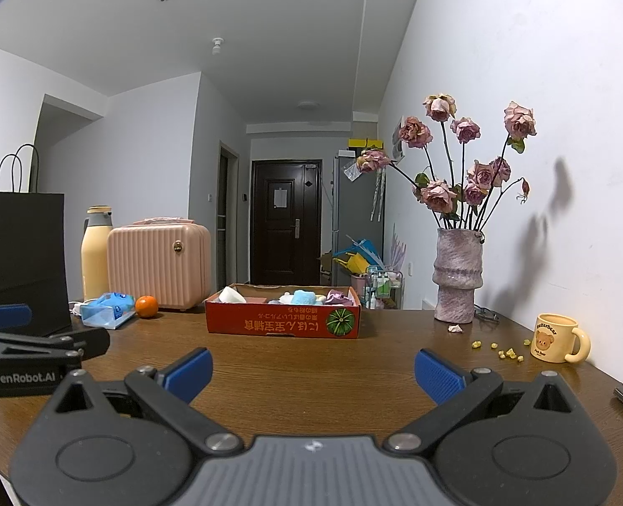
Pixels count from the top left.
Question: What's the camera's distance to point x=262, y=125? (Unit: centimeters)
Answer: approx. 479.0 centimeters

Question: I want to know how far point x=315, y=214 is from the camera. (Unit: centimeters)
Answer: approx. 513.2 centimeters

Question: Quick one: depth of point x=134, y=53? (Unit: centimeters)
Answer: approx. 220.7 centimeters

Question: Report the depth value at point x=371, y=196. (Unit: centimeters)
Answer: approx. 330.1 centimeters

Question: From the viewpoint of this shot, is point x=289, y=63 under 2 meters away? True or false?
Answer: false

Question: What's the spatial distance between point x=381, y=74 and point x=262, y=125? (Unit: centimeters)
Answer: approx. 255.2 centimeters

